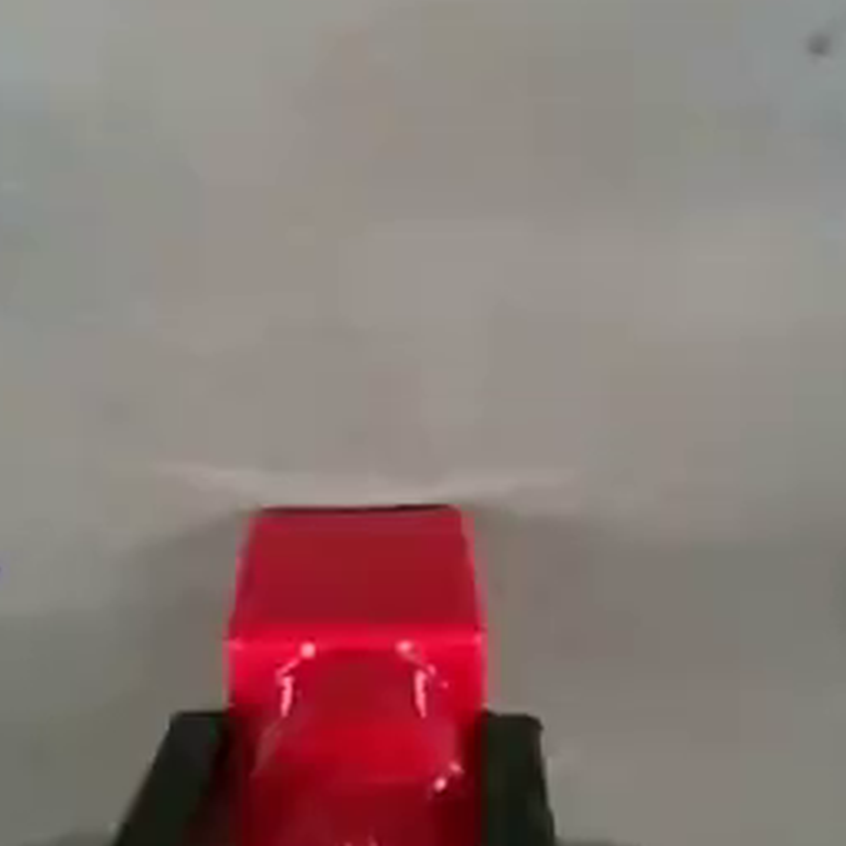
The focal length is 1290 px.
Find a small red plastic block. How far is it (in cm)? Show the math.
Location: (353, 665)
Opposite edges: (234, 720), (480, 714)
Span in pixels = sqrt((480 - 234)**2 + (720 - 714)**2) = 246 px
Actual span ~ 2.8 cm
Distance from the camera = focal length * actual span / span in pixels = 1290 * 2.8 / 246 = 14.7 cm
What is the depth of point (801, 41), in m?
0.171
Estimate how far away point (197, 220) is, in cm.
17.4
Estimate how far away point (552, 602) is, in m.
0.185
